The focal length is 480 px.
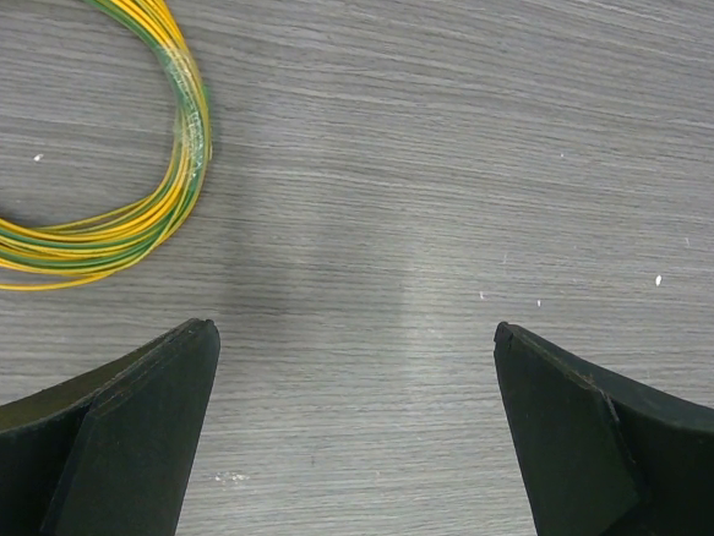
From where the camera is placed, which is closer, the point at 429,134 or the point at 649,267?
the point at 429,134

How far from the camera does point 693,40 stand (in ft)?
0.867

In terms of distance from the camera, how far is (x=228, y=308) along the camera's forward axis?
8.29 inches

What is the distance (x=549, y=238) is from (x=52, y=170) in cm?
22.9

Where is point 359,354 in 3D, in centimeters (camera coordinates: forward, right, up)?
(22.7, 0.1, -4.1)

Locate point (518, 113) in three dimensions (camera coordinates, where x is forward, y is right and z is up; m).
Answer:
(0.240, 0.081, 0.078)

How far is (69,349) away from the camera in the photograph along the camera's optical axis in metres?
0.196

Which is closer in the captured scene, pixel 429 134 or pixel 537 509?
pixel 537 509

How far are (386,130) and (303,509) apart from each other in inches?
7.19

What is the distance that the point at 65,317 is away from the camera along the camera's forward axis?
19.5 cm

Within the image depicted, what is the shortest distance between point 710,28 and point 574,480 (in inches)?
11.55

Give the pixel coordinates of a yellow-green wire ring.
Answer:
[157,212]

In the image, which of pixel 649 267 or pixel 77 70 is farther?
pixel 649 267

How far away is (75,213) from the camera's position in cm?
19.3

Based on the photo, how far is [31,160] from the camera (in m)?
0.188

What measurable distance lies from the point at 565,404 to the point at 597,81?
21.6 cm

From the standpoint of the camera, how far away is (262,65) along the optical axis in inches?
8.18

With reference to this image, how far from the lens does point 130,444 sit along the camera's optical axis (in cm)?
9.4
